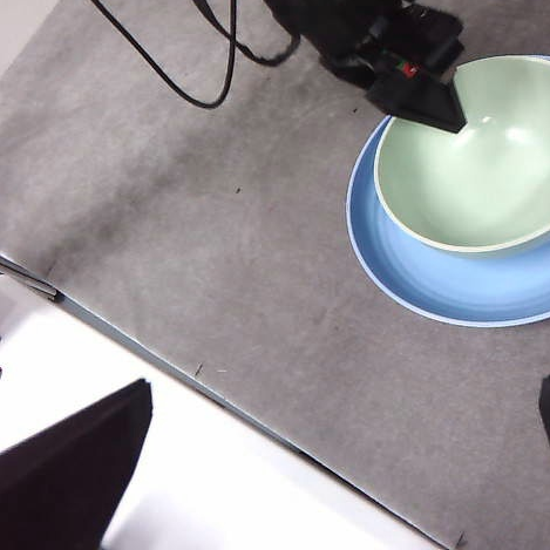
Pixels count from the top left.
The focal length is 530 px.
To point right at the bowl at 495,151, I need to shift 106 millimetres to the right and 12 millimetres up.
